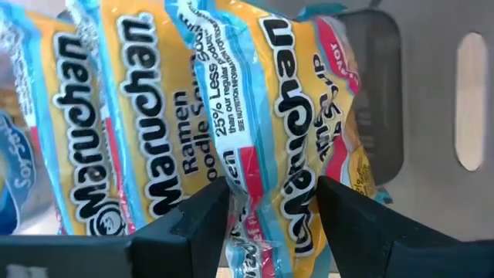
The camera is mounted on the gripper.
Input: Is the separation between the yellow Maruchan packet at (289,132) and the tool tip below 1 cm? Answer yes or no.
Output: No.
